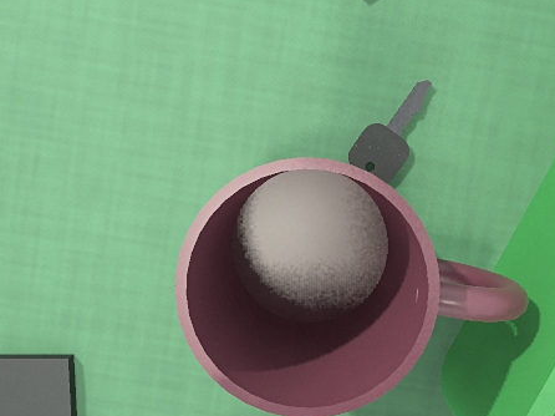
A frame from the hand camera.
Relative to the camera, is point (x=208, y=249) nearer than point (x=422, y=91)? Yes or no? yes
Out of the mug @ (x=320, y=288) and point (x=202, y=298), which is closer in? Point (x=202, y=298) is nearer the lens.
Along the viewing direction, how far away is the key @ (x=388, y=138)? 24.7 centimeters or so.
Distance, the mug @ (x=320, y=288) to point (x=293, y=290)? About 1.1 centimeters.
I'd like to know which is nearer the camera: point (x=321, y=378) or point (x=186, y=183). Looks like point (x=321, y=378).
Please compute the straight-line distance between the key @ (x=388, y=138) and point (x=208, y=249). Best guess: 9.5 centimeters.
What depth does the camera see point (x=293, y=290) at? Depth: 25.3 centimeters.
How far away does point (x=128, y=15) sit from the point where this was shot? 25.4 centimeters, roughly.
